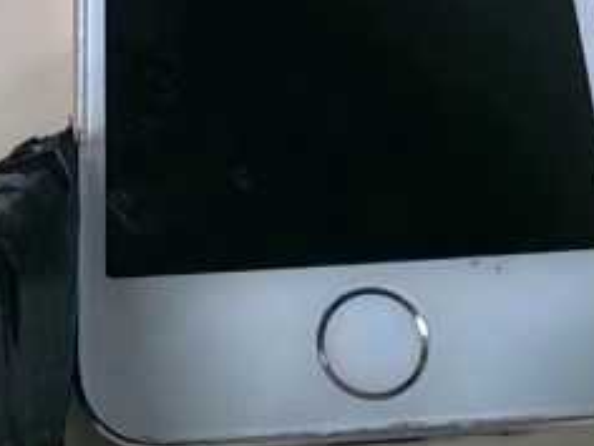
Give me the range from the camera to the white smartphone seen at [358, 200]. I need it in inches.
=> 3.9 in.
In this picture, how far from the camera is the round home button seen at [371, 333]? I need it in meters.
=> 0.095 m.
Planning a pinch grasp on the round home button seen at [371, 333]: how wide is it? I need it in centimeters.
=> 1.0 cm.
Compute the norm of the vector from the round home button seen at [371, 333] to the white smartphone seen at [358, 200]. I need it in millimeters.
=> 13 mm.
